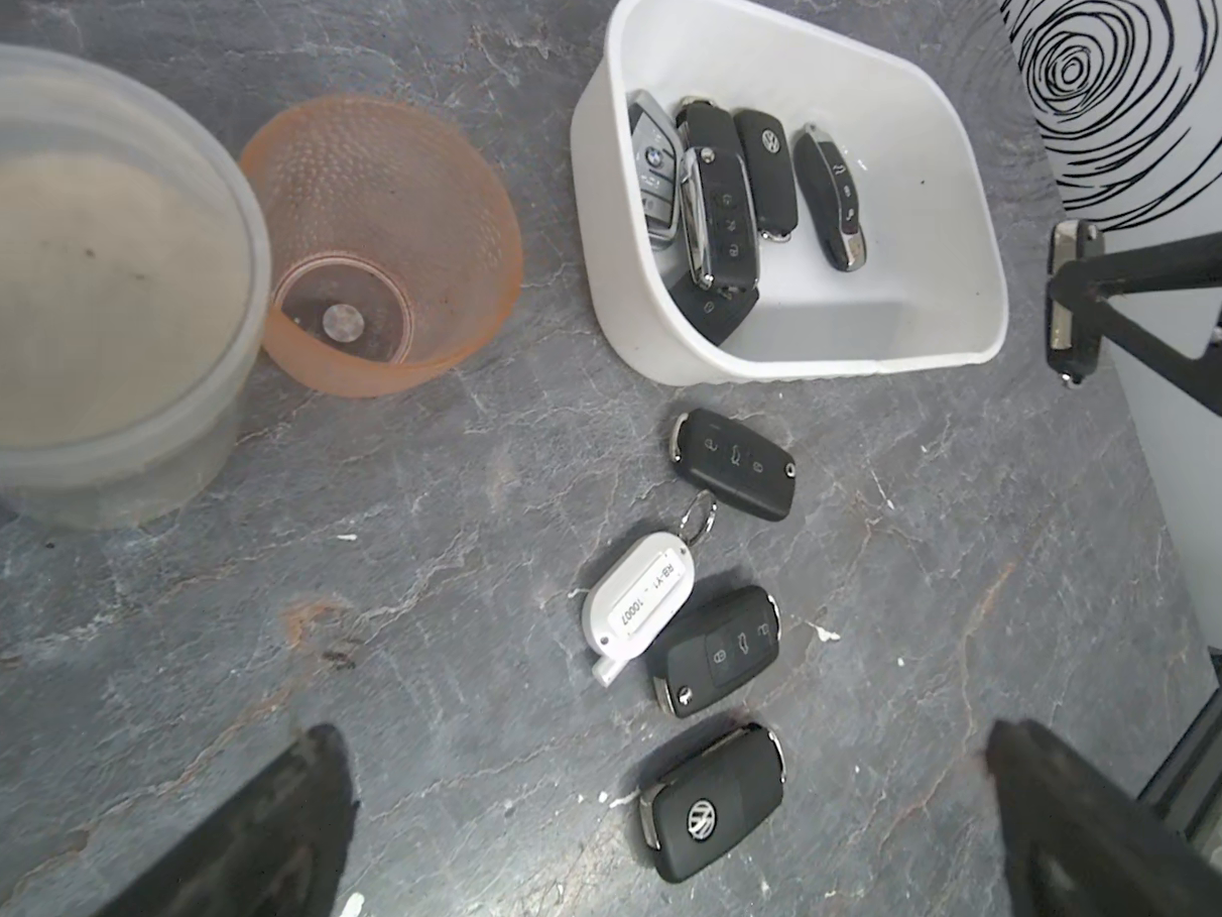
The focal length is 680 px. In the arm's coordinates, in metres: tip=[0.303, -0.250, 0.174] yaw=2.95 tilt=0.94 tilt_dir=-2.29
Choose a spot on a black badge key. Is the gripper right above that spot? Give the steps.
Black badge key: pixel (720, 793)
Going straight down, the gripper lands at: (381, 663)
Gap right in the image ≈ 0.128 m
Gap up in the image ≈ -0.049 m
Image right, in the arm's axes = (cos(yaw), sin(yaw)) = (cos(2.95), sin(2.95)) = (-0.982, 0.190)
Image up, in the arm's axes = (-sin(yaw), cos(yaw)) = (-0.190, -0.982)
Move = gap right × image right + gap up × image up = 0.128 × (-0.982, 0.190) + (-0.049) × (-0.190, -0.982) = (-0.116, 0.072) m
New position = tip + move = (0.303, -0.250) + (-0.116, 0.072) = (0.187, -0.178) m
Distance to move = √((-0.116)² + 0.072²) = 0.137 m
Lined up (within 0.02 m)? 0.137 ≥ 0.02, so no
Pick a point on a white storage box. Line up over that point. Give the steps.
White storage box: pixel (908, 314)
Going straight down, the gripper lands at: (381, 663)
Gap right in the image ≈ 0.287 m
Gap up in the image ≈ 0.177 m
Image right, in the arm's axes = (cos(yaw), sin(yaw)) = (cos(2.95), sin(2.95)) = (-0.982, 0.190)
Image up, in the arm's axes = (-sin(yaw), cos(yaw)) = (-0.190, -0.982)
Move = gap right × image right + gap up × image up = 0.287 × (-0.982, 0.190) + 0.177 × (-0.190, -0.982) = (-0.315, -0.119) m
New position = tip + move = (0.303, -0.250) + (-0.315, -0.119) = (-0.012, -0.369) m
Distance to move = √((-0.315)² + (-0.119)²) = 0.337 m
Lined up to begin with (within 0.02 m)? 0.337 ≥ 0.02, so no
